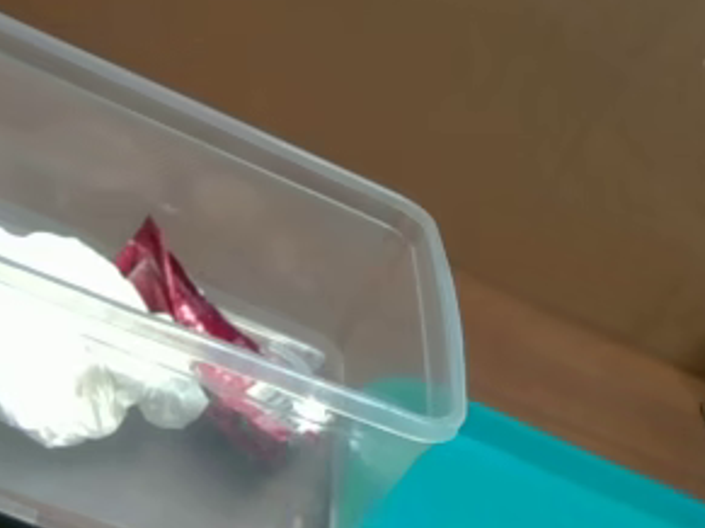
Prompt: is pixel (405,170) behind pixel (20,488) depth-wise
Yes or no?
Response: yes

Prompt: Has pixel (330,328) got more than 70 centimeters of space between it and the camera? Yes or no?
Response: no

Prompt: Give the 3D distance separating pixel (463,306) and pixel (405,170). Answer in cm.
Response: 11.2 centimeters

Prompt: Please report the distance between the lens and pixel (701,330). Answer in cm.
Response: 65.6 centimeters

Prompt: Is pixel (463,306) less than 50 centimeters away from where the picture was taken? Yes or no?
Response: no

